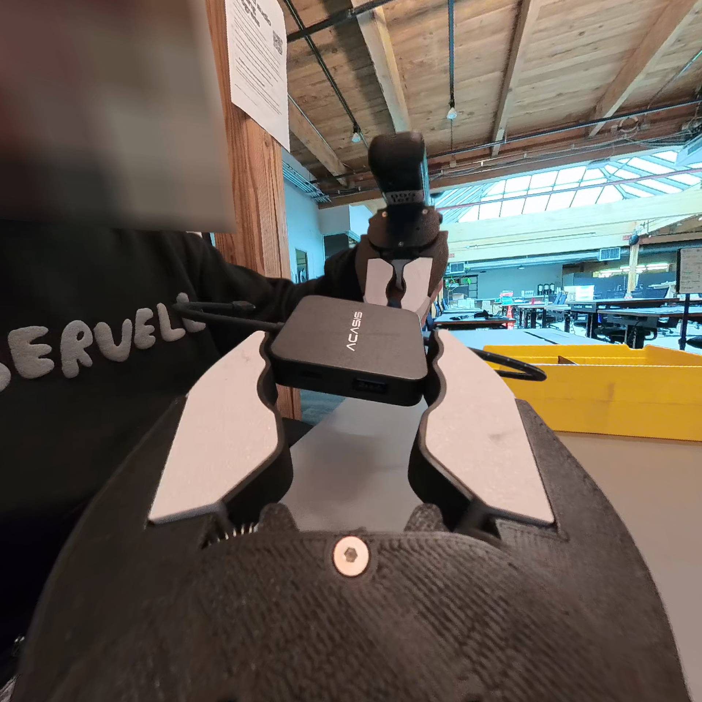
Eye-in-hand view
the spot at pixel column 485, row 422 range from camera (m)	0.080
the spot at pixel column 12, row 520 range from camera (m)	0.206
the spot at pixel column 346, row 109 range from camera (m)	3.632
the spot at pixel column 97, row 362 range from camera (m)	0.286
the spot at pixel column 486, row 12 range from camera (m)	2.592
